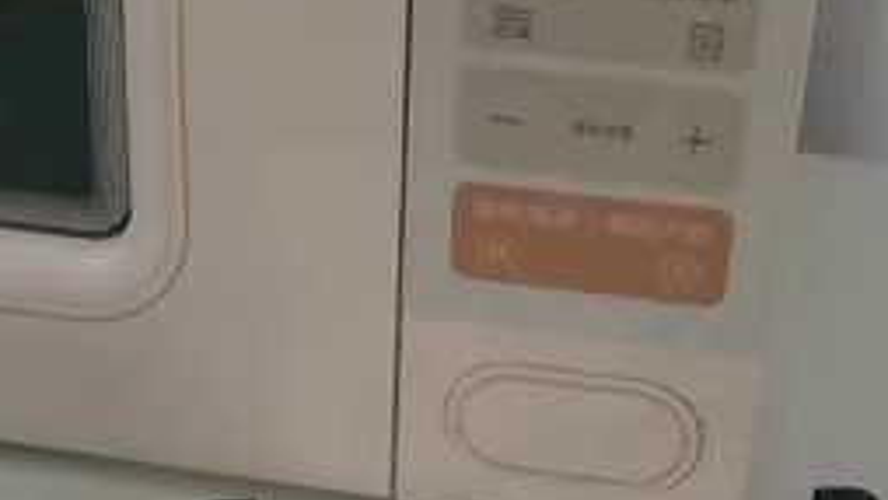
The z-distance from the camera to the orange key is 29 centimeters.
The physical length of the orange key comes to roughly 6 centimeters.
